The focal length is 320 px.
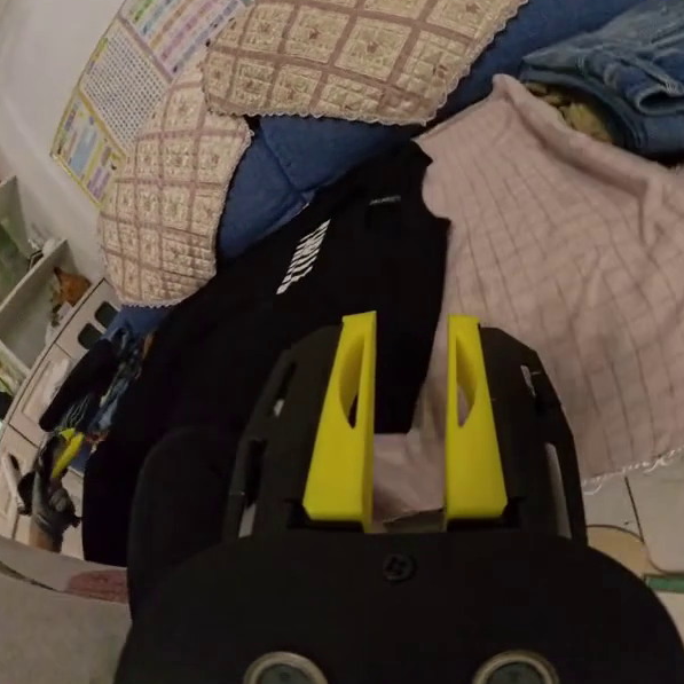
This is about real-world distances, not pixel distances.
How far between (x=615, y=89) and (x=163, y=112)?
1279 millimetres

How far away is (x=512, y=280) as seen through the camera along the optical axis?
23.2cm

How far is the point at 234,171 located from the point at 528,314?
96.7cm

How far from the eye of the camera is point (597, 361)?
17.0 cm

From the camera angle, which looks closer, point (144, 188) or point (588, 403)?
point (588, 403)

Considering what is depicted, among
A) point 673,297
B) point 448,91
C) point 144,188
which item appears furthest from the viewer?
point 144,188

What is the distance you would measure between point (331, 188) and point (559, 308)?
2.196 feet

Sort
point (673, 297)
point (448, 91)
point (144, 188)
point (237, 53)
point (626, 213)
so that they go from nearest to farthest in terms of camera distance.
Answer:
point (673, 297), point (626, 213), point (448, 91), point (237, 53), point (144, 188)

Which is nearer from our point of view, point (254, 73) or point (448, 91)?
point (448, 91)

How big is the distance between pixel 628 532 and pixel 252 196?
1.261 m

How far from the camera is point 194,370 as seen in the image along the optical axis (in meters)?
0.608

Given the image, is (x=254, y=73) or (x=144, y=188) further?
(x=144, y=188)

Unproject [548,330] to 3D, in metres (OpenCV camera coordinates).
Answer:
(0.146, -0.007, 0.197)

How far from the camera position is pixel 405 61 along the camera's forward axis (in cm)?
54.4

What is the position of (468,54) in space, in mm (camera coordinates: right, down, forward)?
(234, -620, 483)

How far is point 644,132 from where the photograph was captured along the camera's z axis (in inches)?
5.64

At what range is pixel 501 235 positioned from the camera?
0.266 metres

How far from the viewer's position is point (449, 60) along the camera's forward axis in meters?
0.507

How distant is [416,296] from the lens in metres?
0.289

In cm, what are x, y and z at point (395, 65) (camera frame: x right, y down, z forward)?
(8.6, -61.7, 55.6)

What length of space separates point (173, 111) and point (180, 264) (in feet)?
1.753

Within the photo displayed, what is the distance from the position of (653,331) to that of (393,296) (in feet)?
0.744

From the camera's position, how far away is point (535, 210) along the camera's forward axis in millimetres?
250
